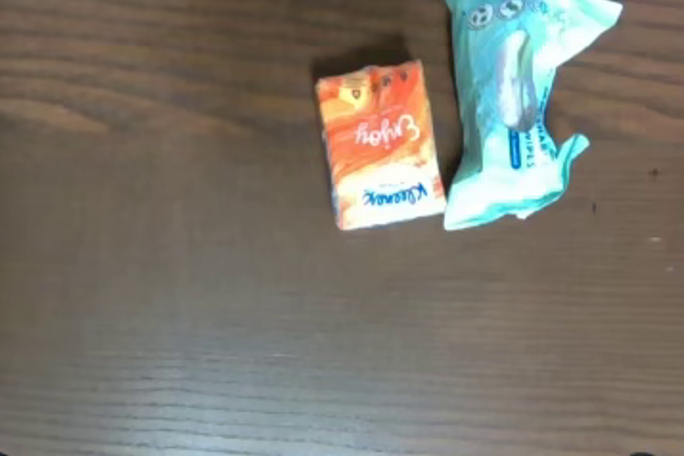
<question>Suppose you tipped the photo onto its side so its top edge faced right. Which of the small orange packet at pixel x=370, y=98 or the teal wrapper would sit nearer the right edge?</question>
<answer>the teal wrapper</answer>
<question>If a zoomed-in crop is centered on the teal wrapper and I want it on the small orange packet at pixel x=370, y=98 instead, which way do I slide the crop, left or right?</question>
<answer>left</answer>
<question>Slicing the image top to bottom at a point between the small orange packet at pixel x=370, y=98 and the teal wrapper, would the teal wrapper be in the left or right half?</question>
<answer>right</answer>
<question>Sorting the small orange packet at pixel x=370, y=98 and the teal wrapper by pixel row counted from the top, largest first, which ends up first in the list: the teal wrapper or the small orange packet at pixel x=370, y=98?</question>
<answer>the small orange packet</answer>
